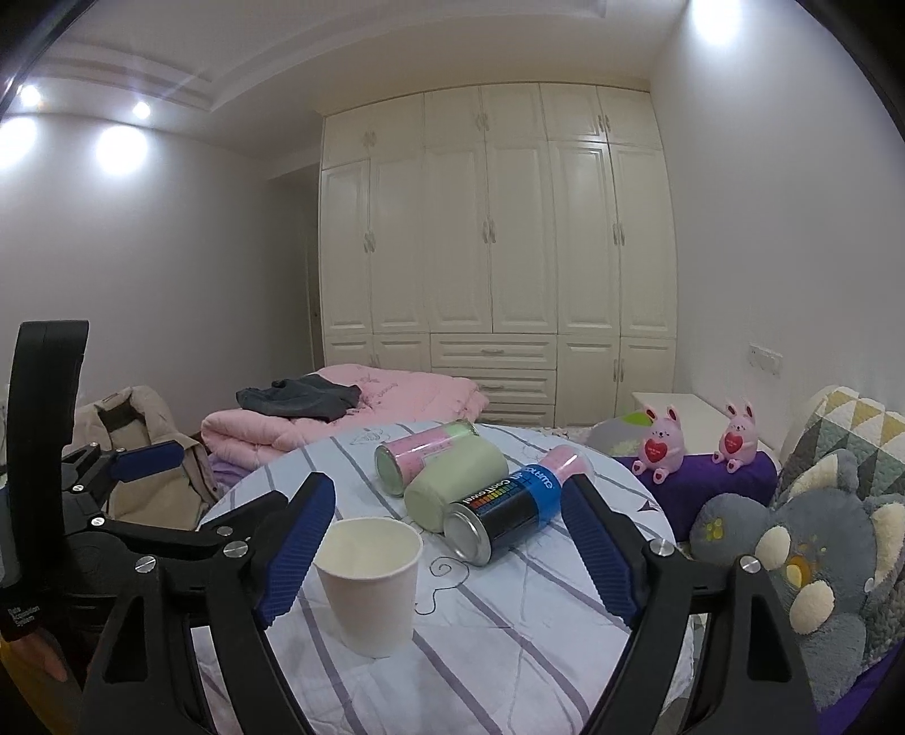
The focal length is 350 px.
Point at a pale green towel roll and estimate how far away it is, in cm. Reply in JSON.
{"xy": [473, 465], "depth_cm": 35.7}
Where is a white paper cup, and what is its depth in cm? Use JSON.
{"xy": [366, 560], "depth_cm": 20.4}
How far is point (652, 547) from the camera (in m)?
0.072
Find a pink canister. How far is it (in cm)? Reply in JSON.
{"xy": [403, 458], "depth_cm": 39.4}
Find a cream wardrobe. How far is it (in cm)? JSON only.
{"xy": [498, 241], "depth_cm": 193.4}
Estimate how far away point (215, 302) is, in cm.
240.1
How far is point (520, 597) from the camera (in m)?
0.238
